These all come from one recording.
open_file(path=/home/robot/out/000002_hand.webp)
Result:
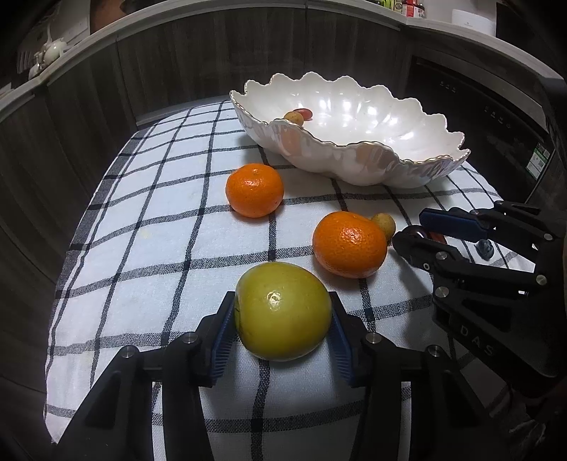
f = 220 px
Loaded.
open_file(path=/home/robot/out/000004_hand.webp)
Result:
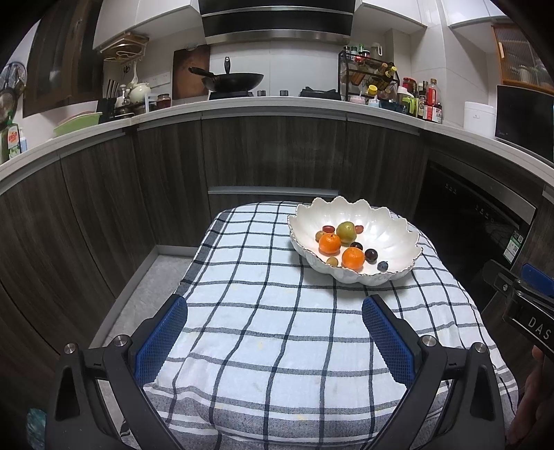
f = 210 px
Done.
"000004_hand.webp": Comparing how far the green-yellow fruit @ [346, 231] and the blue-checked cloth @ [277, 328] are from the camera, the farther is the green-yellow fruit.
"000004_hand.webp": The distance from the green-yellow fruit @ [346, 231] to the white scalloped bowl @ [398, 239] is 5.1 inches.
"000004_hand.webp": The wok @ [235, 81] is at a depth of 31.8 inches.
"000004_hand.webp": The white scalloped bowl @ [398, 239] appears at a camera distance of 16.8 inches.
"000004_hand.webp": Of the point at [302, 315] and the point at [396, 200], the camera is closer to the point at [302, 315].
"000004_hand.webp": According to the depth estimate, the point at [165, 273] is 40.7 inches from the camera.
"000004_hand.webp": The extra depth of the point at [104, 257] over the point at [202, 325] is 15.8 inches.
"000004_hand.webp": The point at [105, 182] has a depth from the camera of 25.8 inches.
